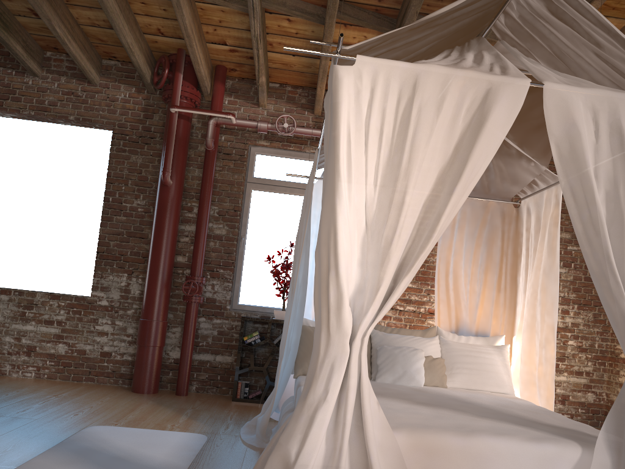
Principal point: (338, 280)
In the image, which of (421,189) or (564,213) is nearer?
(421,189)

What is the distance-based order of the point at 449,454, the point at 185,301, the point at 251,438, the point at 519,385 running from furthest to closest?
the point at 185,301, the point at 519,385, the point at 251,438, the point at 449,454

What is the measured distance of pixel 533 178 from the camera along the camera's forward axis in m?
4.15

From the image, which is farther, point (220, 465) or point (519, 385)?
point (519, 385)

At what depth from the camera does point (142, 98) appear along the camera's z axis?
5.69 metres

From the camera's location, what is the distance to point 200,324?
564 centimetres

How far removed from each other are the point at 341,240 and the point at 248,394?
3803 millimetres

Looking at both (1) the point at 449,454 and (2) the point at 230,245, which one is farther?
(2) the point at 230,245

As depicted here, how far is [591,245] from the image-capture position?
7.92ft

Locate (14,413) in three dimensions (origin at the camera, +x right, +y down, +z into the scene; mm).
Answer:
(-2397, 979, 3978)

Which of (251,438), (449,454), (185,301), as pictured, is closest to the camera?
(449,454)

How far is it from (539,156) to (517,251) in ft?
3.40

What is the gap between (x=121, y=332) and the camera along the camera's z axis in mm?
5557

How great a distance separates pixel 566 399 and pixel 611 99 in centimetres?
436

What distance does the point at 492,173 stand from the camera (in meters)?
4.33

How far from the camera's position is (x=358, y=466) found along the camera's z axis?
2260mm

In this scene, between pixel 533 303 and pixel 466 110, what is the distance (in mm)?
2188

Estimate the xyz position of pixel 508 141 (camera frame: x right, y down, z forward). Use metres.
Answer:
(1.22, -1.00, 3.88)

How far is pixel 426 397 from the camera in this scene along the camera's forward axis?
3.49 m

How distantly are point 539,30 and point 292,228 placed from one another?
3.53 metres

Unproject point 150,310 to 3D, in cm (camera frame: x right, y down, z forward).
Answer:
(-186, 29, 529)

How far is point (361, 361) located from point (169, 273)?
3.63 metres

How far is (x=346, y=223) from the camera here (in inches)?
88.1
